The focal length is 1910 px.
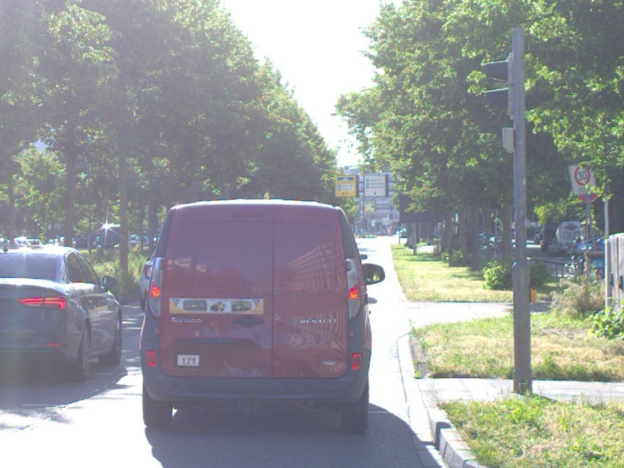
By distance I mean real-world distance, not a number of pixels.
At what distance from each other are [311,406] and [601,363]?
7669 mm

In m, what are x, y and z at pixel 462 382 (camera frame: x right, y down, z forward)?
(1.53, 1.51, 19.58)

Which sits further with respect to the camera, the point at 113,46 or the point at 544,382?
the point at 113,46

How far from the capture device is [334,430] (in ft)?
49.3

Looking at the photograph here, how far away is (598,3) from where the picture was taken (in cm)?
2388

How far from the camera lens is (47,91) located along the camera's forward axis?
110 ft

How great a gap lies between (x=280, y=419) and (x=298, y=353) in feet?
6.61

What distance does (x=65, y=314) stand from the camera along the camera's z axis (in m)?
18.1

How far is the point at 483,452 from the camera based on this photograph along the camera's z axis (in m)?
12.7

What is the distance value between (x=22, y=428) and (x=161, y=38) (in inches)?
1115

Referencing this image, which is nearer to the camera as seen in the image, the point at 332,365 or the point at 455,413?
the point at 332,365

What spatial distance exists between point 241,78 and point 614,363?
44.2 metres

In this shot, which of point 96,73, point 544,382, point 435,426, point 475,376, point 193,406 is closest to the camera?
point 193,406

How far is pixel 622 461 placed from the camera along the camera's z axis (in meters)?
12.2

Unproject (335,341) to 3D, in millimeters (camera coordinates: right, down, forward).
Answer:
(174, 766, 13746)

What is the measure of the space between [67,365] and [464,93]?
32.2 m

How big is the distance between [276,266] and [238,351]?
660mm

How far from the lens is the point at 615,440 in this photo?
13261 mm

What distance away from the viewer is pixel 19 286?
18.0m

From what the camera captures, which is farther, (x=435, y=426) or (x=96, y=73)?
(x=96, y=73)

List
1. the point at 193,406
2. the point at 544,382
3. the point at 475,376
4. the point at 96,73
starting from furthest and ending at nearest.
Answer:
1. the point at 96,73
2. the point at 475,376
3. the point at 544,382
4. the point at 193,406

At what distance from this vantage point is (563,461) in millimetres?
12051

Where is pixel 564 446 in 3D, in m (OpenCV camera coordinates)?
(1.69, 1.42, 12.91)
